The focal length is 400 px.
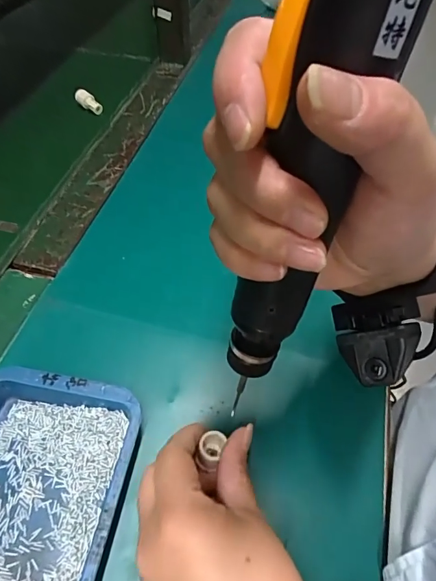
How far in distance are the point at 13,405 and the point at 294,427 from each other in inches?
8.59

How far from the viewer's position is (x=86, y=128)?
34.11 inches

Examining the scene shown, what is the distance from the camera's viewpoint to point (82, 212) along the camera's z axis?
1.401 feet

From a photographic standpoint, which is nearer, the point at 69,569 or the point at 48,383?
the point at 69,569

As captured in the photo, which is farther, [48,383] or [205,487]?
[48,383]

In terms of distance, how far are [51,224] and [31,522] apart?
0.891 ft

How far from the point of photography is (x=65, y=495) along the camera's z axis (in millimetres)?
267

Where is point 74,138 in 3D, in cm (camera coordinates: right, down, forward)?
(-31.7, -33.6, 89.3)

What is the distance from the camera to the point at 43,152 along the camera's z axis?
92.3 centimetres

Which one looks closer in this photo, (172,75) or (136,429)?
(136,429)

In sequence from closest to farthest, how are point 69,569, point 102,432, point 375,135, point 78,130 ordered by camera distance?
point 375,135 → point 69,569 → point 102,432 → point 78,130

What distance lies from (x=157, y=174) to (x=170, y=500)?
386mm

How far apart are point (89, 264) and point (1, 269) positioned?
8.4cm

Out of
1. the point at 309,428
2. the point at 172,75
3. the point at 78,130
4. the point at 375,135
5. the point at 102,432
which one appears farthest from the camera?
the point at 78,130

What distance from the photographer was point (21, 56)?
714 mm

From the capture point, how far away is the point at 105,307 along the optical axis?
359 mm

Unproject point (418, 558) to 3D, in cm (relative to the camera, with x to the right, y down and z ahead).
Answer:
(10.8, 14.5, 21.8)

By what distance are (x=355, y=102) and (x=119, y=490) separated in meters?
0.251

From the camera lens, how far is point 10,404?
302 millimetres

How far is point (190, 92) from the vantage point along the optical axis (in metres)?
0.597

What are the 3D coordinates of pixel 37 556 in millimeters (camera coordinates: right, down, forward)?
(-111, 164, 249)

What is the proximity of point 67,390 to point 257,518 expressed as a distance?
15.7cm

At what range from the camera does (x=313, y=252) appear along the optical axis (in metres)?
0.140
